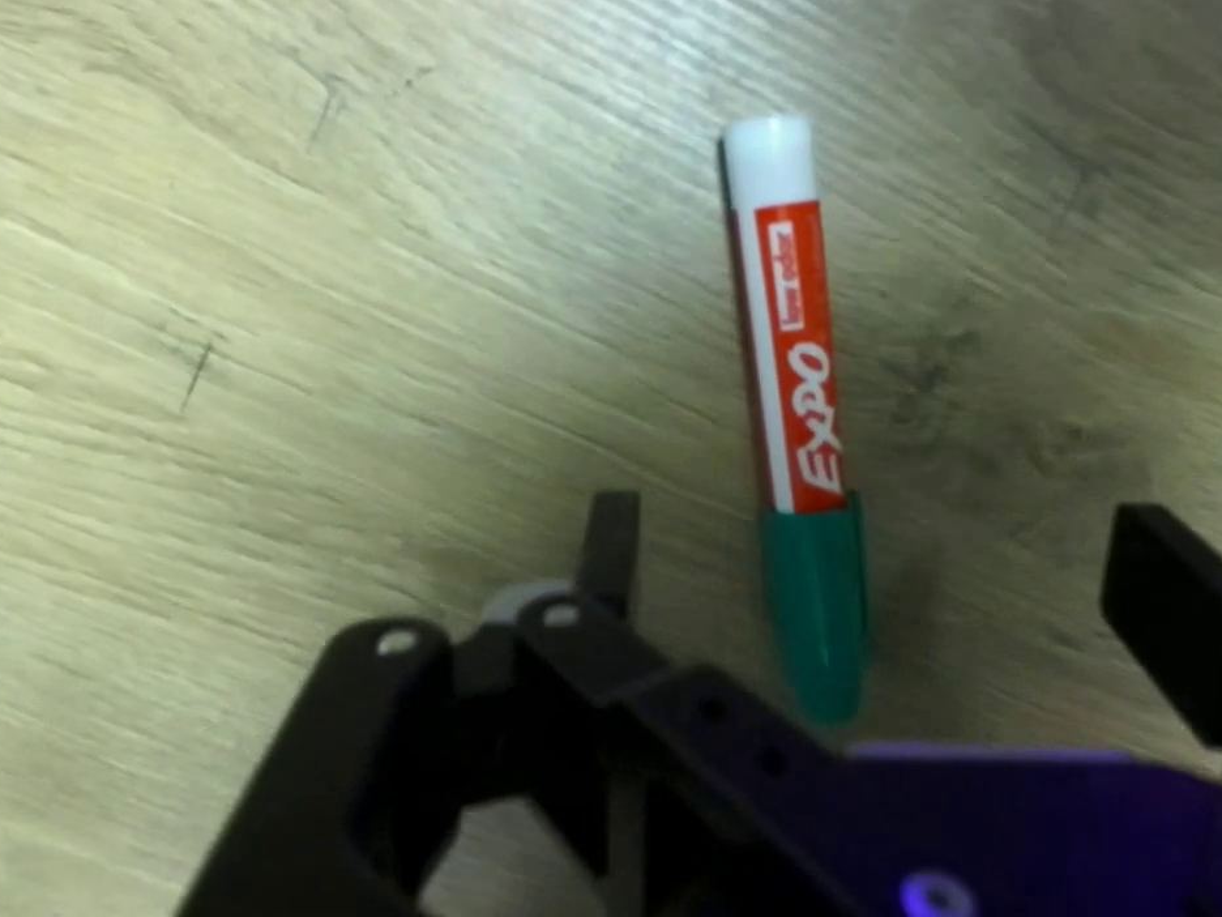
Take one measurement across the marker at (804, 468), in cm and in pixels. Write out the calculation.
Actual size ~ 13.4 cm
Opposite edges: (770, 117), (830, 723)
Size in the image = sqrt((830 - 770)**2 + (723 - 117)**2) = 609 px
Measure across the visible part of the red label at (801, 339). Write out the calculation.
Actual size ~ 6.5 cm
Opposite edges: (786, 205), (822, 510)
Size in the image = sqrt((822 - 786)**2 + (510 - 205)**2) = 307 px
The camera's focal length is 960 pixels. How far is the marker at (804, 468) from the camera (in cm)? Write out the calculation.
Depth = focal length * actual size / size in the image = 960 * 13.4 / 609 = 21.1 cm
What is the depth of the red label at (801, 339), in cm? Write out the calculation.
Depth = focal length * actual size / size in the image = 960 * 6.5 / 307 = 20.3 cm
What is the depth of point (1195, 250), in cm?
21.2
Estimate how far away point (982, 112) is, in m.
0.204
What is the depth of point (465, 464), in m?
0.215
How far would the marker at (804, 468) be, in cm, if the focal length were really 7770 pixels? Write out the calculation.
Depth = focal length * actual size / size in the image = 7770 * 13.4 / 609 = 171.0 cm
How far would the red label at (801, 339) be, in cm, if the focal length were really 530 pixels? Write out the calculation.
Depth = focal length * actual size / size in the image = 530 * 6.5 / 307 = 11.2 cm
